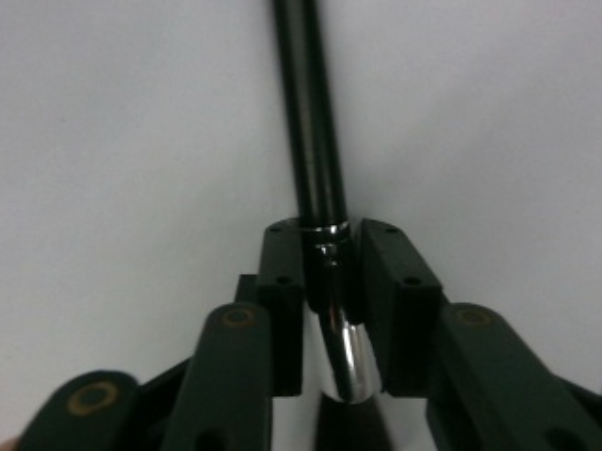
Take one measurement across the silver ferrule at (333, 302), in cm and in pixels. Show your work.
Real size ≈ 4.2 cm
Edge pixels: (319, 229), (352, 402)
Size in pixels = √((352 - 319)² + (402 - 229)²) = 176 px
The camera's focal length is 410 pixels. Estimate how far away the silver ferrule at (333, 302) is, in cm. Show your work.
Depth = focal length × real size / size in pixels = 410 × 4.2 / 176 = 9.8 cm
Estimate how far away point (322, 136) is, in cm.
8.8
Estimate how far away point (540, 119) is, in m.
0.107
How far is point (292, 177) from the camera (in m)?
0.107
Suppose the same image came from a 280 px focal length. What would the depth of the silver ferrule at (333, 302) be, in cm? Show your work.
Depth = focal length × real size / size in pixels = 280 × 4.2 / 176 = 6.7 cm
